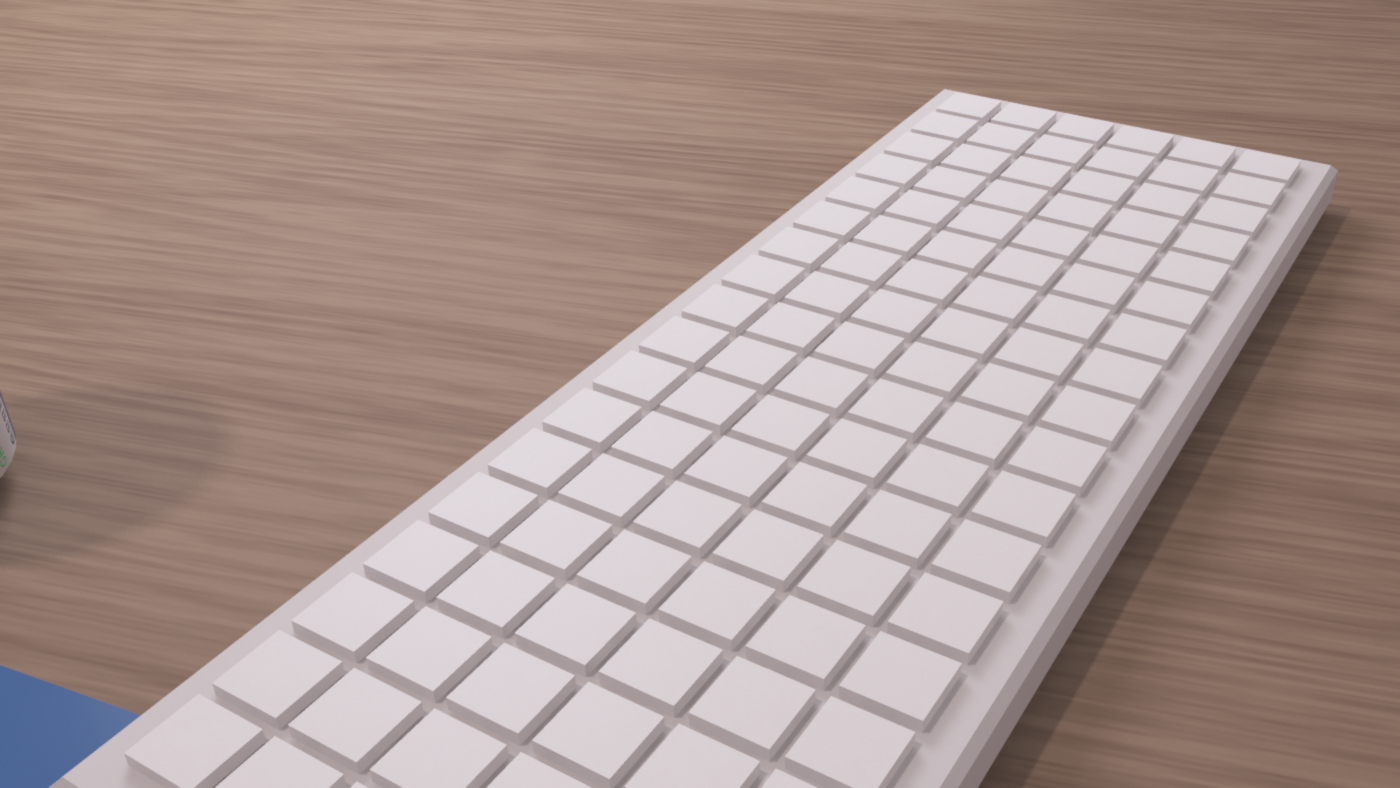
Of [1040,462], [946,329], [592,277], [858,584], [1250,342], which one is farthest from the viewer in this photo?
[592,277]

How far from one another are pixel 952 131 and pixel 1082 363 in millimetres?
133

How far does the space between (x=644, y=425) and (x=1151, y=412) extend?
0.114m

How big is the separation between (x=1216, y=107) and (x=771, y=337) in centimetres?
24.9

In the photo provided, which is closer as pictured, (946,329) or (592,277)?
(946,329)

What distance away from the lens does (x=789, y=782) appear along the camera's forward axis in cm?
23.0

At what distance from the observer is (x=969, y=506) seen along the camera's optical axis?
0.962 ft

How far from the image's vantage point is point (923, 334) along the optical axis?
345mm

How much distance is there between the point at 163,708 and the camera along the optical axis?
25.1cm

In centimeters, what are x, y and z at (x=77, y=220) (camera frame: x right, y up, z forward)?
(-19.8, 5.5, 45.2)

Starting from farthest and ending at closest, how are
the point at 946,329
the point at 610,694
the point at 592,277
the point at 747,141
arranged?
the point at 747,141 > the point at 592,277 > the point at 946,329 > the point at 610,694

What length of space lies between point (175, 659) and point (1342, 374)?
11.21 inches

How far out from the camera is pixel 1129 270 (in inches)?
14.53

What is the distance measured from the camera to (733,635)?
0.259 m

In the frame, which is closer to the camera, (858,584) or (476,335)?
(858,584)

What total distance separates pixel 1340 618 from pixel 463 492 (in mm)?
180

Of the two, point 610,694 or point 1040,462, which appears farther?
point 1040,462

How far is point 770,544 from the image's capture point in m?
0.280

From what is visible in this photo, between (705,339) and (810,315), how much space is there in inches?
1.11

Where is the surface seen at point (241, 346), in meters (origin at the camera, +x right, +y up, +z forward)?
(-0.124, 0.013, 0.385)

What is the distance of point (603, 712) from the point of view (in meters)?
0.243

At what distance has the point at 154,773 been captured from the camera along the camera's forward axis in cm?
23.5

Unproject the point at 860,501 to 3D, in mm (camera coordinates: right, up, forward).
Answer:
(33, -22, 295)
